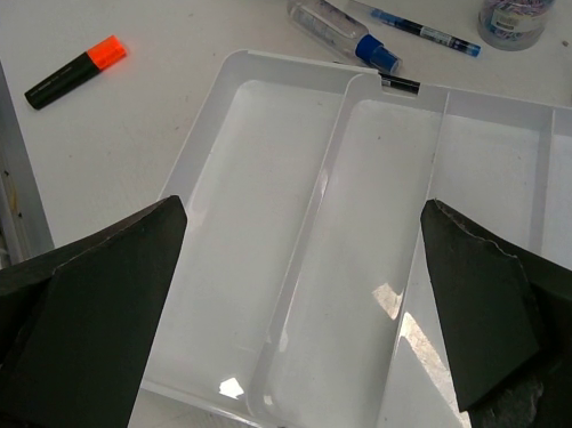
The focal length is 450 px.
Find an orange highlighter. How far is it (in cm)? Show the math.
Pixel: (109, 51)
Endpoints: (29, 102), (120, 44)
Apparent size = √((120 − 29)² + (102 − 44)²) = 108 px
Real size ≈ 10.4 cm
Depth = focal length × real size / apparent size = 450 × 10.4 / 108 = 43.3 cm
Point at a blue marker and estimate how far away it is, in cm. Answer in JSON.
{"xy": [391, 19], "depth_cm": 43.9}
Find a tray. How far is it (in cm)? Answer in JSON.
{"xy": [299, 322], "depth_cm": 31.9}
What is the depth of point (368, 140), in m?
0.38
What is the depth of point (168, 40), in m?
0.47
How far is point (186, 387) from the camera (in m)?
0.31
